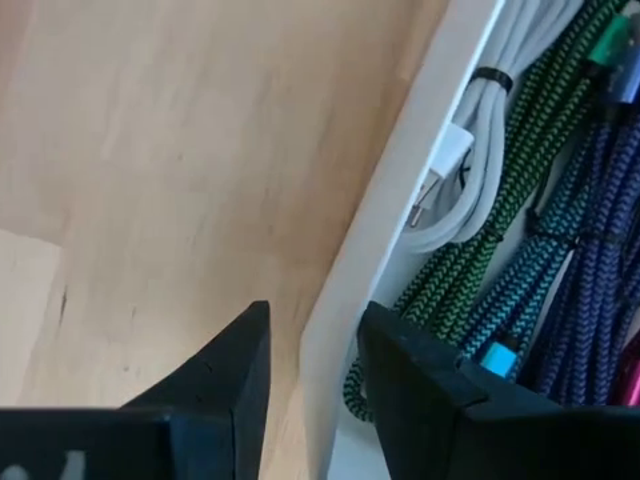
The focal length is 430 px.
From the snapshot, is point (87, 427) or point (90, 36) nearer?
point (87, 427)

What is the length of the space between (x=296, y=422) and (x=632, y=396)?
0.373ft

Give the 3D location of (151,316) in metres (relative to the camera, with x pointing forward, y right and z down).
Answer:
(0.149, -0.060, 0.027)

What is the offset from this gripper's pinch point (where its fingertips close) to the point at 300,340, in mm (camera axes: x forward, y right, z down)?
(48, -7, 17)

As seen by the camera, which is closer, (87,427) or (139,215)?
(87,427)

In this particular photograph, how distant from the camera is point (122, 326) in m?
0.15

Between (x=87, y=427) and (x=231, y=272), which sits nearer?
(x=87, y=427)

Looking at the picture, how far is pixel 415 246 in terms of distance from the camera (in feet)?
0.47

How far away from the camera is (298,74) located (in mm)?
151

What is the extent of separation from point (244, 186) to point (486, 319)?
92mm

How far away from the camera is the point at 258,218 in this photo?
6.00 inches

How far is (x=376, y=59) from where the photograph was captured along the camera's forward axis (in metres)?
0.15

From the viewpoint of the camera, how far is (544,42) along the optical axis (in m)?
0.15

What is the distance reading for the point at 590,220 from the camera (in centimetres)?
14.7

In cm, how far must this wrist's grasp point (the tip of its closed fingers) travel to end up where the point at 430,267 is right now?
5.4

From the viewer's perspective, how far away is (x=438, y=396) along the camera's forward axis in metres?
0.07

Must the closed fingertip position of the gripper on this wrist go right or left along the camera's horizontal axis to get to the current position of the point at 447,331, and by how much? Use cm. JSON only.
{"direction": "right", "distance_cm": 4.1}

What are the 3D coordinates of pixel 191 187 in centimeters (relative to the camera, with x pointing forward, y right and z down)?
(14.7, -4.5, -1.8)

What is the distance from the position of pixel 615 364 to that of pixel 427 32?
0.13m

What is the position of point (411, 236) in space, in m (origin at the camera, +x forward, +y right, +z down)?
(0.144, 0.029, -0.001)

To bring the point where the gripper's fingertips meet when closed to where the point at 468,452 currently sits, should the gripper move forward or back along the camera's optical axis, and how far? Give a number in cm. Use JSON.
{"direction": "back", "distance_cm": 4.9}

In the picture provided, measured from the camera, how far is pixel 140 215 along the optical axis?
14.5cm

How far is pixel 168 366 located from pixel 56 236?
0.06m

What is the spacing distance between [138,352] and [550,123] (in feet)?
0.53

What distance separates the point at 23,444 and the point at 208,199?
121 millimetres
